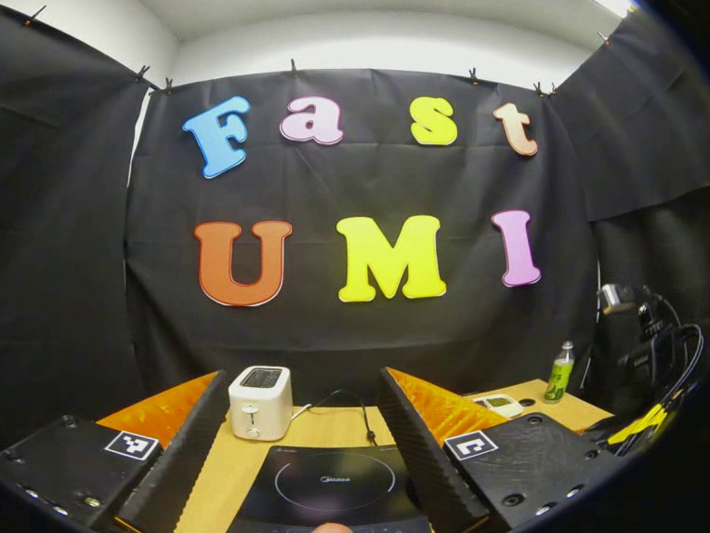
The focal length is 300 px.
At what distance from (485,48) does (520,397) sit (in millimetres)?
2240

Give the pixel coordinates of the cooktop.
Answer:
(327, 497)

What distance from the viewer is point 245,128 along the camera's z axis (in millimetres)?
905

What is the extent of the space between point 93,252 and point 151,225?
0.235 m

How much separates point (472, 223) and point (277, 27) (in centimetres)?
222.5

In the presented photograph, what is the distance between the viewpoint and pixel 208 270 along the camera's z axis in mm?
825

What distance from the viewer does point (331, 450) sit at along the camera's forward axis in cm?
48.6

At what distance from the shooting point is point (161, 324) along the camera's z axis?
0.789 m

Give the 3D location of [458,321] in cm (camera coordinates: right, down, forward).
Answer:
(34.0, 20.3, 91.1)

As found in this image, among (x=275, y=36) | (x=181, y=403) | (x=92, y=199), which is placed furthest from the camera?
(x=275, y=36)

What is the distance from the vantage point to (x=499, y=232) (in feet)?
3.115

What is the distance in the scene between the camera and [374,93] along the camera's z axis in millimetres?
989

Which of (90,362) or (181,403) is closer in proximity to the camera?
(181,403)

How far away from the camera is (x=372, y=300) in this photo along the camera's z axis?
0.904 metres

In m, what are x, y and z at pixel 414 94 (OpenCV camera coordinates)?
(0.274, -0.791, 1.019)

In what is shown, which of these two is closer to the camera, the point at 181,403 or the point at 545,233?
the point at 181,403

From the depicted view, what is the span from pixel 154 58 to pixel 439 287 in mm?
2471

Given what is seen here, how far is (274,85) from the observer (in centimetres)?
94.4
